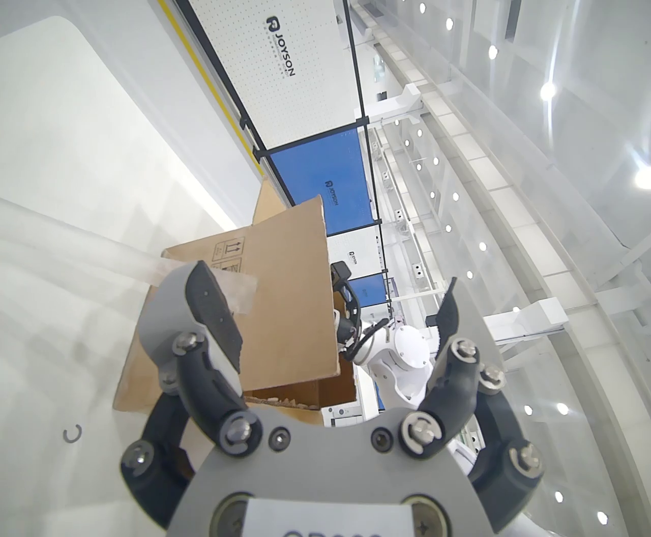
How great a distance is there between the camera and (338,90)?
2.028 metres

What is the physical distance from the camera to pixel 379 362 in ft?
1.336

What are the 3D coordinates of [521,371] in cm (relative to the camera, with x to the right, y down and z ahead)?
(412.7, 227.4, 512.0)

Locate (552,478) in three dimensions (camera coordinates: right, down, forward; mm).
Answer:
(4428, 4247, 4303)

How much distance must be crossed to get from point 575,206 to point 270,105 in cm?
502.2

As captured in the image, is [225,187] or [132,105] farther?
[225,187]

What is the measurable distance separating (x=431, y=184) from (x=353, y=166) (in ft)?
18.812

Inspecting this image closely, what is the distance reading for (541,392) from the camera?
4.601 m

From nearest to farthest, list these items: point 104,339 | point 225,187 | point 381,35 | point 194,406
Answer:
point 194,406 < point 104,339 < point 225,187 < point 381,35

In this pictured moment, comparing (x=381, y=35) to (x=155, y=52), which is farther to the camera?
(x=381, y=35)

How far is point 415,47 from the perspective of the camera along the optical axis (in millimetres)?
6905

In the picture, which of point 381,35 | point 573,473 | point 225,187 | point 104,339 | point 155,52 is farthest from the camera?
point 381,35

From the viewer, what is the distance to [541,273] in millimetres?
4282

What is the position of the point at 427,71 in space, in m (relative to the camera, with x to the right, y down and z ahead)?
(2.699, -5.642, 6.656)

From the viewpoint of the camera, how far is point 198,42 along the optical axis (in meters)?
1.693

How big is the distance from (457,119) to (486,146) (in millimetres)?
1157

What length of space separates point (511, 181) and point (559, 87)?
1.832m

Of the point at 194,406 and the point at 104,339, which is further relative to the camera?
the point at 104,339

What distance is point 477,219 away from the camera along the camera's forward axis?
577.0cm

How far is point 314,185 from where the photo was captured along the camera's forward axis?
2.822 m

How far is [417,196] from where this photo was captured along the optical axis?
753.8 cm

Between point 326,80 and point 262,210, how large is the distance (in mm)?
2127

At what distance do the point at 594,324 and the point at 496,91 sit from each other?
4927 millimetres
